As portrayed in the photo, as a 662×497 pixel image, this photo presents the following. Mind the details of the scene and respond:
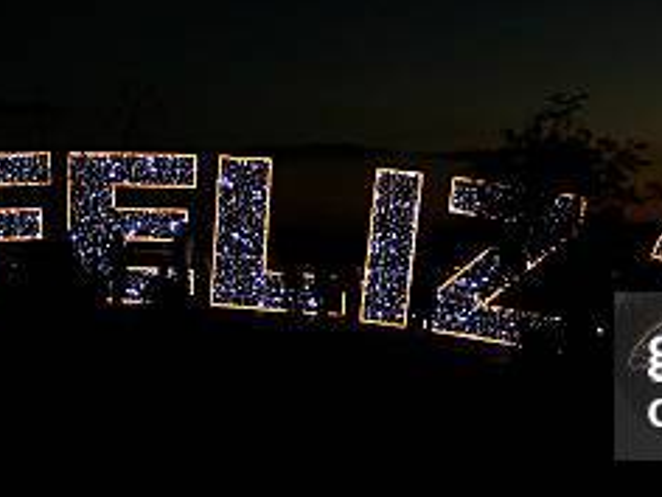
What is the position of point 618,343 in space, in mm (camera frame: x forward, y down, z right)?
(13051, 753, 2261)

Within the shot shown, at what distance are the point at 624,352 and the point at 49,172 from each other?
467 cm

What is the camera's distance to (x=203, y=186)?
13.1 m

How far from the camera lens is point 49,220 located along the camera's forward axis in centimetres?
1313

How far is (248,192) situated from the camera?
1277 cm

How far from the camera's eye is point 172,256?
1435 centimetres

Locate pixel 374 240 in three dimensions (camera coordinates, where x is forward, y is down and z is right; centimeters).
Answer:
(1261, -6, 33)

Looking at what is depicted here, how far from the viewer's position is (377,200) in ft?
41.3

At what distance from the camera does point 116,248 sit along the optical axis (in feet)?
44.4

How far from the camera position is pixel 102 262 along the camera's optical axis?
1374 centimetres

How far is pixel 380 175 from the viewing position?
41.2ft

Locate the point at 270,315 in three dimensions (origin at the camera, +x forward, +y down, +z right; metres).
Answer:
(13.55, 0.54, -0.48)

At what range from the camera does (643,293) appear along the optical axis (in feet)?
42.7
